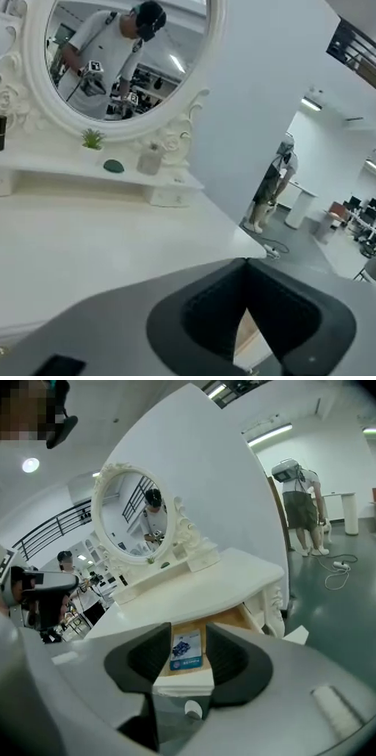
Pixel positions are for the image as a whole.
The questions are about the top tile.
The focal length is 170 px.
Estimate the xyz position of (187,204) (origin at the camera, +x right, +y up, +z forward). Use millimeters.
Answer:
(-3, -58, 622)

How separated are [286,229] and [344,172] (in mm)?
1889

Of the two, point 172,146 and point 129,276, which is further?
point 172,146

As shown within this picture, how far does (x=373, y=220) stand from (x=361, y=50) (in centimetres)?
423.8

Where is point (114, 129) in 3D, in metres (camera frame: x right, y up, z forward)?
(-0.217, 0.162, 0.496)

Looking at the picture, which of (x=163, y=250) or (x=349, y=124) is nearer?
(x=163, y=250)

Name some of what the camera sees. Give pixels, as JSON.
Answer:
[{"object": "oval mirror", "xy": [121, 31]}, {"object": "tabletop", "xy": [24, 248]}]

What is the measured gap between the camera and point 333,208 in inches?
110.72

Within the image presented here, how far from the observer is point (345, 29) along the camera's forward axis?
1242mm

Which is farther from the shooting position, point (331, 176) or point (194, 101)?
point (331, 176)

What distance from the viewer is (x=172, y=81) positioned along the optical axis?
522 millimetres

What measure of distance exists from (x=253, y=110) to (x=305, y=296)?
85.0 cm

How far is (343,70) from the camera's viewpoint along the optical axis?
4.592 feet

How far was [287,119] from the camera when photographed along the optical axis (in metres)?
0.742

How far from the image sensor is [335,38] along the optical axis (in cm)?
137.5

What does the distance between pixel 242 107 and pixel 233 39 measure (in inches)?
13.50

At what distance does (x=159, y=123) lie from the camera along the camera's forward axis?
0.542 m

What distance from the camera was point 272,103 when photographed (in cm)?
71.8
